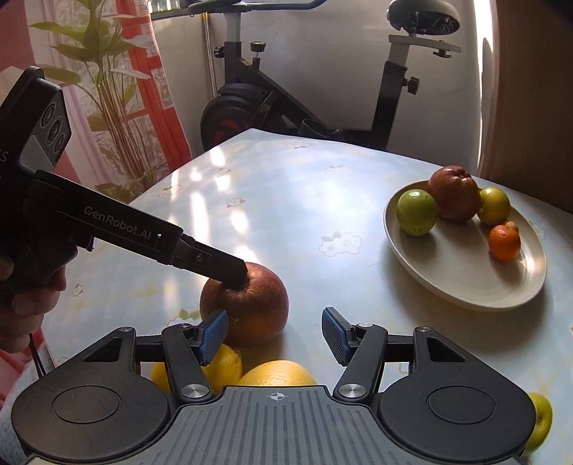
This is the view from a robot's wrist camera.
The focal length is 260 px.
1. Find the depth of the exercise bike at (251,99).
86 cm
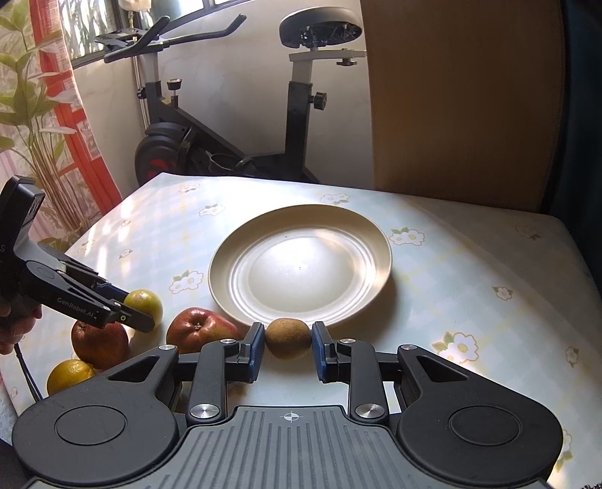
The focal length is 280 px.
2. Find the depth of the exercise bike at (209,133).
87 cm
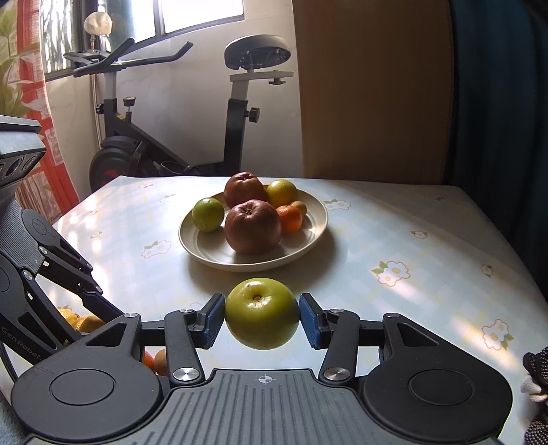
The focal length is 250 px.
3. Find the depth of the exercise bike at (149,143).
90 cm
